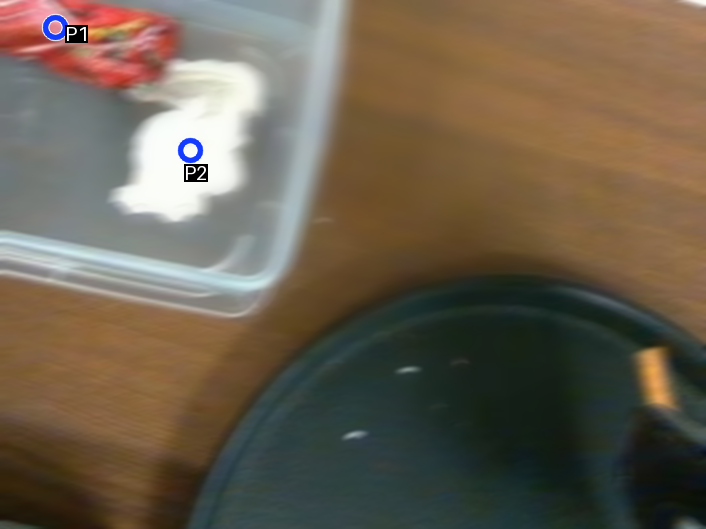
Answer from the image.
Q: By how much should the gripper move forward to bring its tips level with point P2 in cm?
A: 27.0 cm
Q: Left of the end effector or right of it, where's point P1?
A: left
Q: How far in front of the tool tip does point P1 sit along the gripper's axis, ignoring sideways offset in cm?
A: 31.9 cm
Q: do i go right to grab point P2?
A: nope
